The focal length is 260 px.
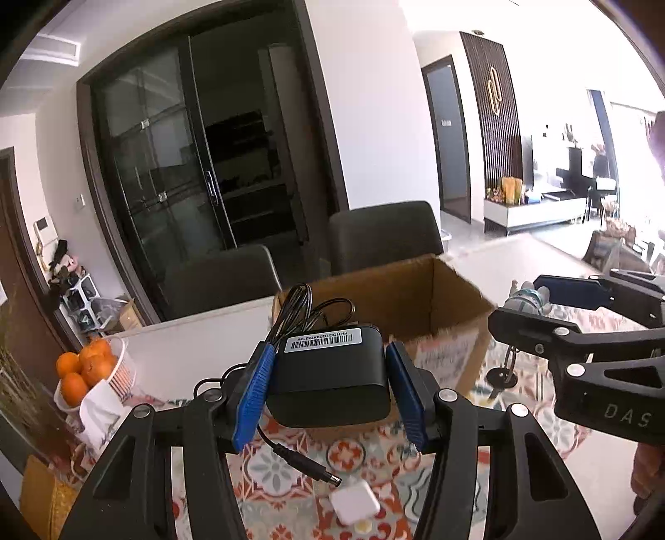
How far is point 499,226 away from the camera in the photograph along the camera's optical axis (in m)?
2.270

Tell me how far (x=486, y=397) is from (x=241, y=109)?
359.8 centimetres

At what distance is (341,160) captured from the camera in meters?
1.292

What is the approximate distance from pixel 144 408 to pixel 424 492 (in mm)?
297

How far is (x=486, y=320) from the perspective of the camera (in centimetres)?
22.9

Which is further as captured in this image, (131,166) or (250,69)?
(250,69)

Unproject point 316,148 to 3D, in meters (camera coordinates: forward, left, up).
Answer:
(1.434, 0.080, 0.836)

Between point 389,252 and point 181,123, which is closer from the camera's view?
point 389,252

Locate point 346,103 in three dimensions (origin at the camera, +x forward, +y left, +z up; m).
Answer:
(1.141, -0.088, 0.976)

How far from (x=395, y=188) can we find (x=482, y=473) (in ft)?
4.832

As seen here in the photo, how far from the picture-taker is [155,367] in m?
0.471

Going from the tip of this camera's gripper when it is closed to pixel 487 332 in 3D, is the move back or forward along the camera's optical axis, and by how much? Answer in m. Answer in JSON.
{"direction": "forward", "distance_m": 0.109}

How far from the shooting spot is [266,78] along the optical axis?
47.24 inches

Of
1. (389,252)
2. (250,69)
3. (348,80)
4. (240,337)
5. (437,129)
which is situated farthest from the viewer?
(437,129)

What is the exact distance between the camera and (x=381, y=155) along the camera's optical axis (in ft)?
4.313

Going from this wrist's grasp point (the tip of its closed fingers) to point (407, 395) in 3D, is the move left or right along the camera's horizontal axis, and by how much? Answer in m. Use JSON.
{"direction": "right", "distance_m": 0.029}

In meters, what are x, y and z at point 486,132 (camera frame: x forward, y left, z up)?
(1.988, -1.659, 1.596)

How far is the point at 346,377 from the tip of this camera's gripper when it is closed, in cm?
3.2

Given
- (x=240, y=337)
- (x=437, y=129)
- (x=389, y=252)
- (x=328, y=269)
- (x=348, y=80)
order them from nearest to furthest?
(x=240, y=337)
(x=389, y=252)
(x=348, y=80)
(x=328, y=269)
(x=437, y=129)

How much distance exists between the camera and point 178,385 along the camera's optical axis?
0.419m

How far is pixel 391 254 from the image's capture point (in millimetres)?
824

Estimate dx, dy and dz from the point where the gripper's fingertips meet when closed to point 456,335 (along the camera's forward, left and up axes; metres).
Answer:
(0.097, -0.126, -0.017)

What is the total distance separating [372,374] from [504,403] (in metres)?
0.317

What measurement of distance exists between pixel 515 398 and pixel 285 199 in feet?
10.646

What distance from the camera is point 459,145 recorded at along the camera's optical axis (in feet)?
10.191

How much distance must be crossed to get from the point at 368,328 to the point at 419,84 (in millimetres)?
1653

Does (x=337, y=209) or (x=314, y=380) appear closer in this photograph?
(x=314, y=380)
